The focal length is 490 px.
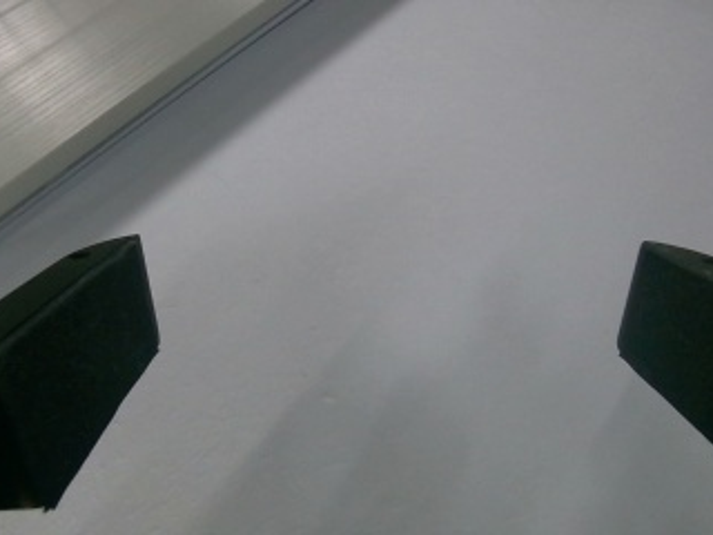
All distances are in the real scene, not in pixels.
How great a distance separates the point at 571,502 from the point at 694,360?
0.194 feet

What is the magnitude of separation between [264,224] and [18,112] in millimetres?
123

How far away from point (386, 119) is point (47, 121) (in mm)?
139

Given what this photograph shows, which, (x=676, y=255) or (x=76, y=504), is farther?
(x=76, y=504)

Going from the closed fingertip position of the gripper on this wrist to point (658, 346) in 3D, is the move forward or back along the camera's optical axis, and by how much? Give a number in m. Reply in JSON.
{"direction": "back", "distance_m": 0.027}

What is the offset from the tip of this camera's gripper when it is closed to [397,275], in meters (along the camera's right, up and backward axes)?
(0.004, 0.000, -0.046)

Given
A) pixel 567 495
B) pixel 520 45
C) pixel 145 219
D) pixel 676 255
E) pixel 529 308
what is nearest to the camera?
pixel 676 255

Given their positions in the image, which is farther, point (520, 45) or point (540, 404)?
point (520, 45)

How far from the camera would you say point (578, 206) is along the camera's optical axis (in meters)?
0.165

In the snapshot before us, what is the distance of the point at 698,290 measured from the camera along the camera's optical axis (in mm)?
75

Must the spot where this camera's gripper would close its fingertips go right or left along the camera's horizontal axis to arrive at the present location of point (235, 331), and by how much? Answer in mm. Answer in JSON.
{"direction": "left", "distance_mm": 48}

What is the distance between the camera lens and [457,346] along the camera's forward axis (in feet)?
0.467

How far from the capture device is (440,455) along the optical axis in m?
0.126

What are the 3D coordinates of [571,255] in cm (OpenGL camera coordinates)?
(6.9, 0.4, -15.5)

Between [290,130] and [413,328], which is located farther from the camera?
[290,130]

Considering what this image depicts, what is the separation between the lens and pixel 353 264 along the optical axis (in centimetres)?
16.1

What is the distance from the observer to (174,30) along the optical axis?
0.724 ft

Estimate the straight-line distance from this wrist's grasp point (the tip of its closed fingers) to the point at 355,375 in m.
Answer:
0.042

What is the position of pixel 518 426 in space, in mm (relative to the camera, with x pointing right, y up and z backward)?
(43, -42, -128)

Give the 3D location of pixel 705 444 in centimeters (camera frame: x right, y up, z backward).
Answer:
(8.8, -4.5, -12.2)

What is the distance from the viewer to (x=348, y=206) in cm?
17.5

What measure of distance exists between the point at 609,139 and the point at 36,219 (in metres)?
0.221

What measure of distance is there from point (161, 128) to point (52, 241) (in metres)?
0.065

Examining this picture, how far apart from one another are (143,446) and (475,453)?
92mm

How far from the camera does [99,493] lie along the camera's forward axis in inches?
5.12

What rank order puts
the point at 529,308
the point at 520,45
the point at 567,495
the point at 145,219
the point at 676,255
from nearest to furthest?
1. the point at 676,255
2. the point at 567,495
3. the point at 529,308
4. the point at 145,219
5. the point at 520,45

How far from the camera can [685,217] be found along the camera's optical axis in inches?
6.24
